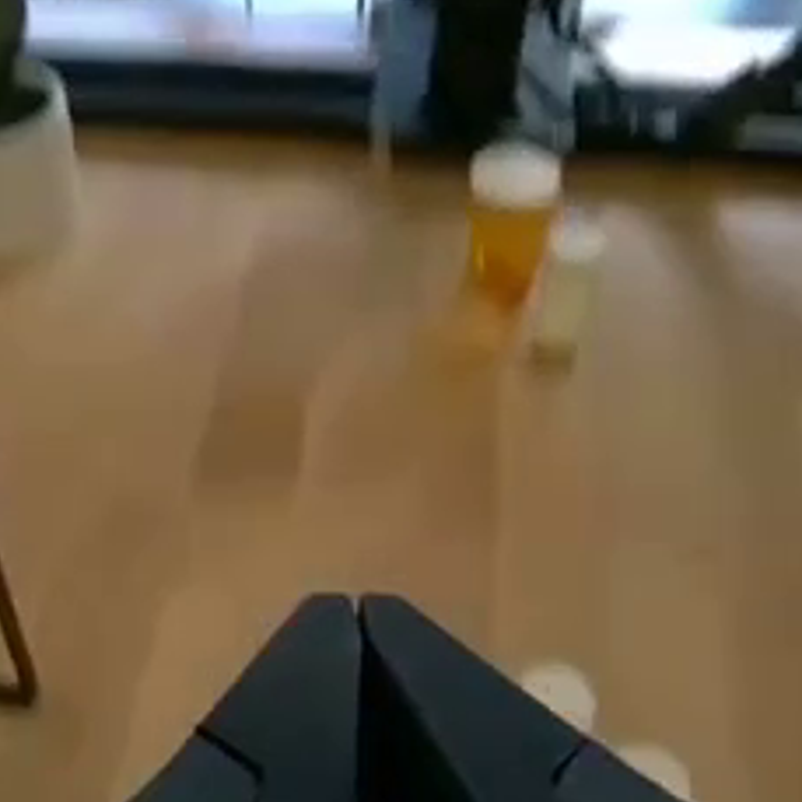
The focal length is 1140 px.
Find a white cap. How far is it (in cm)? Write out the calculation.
Location: (509, 169)
Opposite edges: (471, 175), (558, 175)
Span in the image = 558 - 471 = 87 px
True span: about 4.5 cm
Distance = focal length * true span / span in the image = 1140 * 4.5 / 87 = 59.0 cm
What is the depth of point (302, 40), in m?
0.794
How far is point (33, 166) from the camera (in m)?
0.635
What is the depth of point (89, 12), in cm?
83.4
